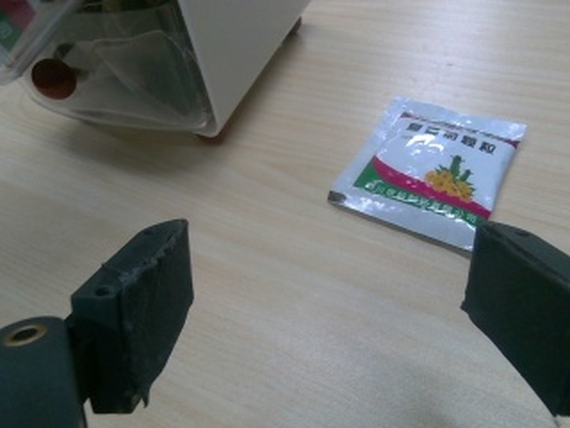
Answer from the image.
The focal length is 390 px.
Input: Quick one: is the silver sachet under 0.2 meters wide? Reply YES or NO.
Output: YES
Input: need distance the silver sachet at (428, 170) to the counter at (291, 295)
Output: Approximately 0.086 meters
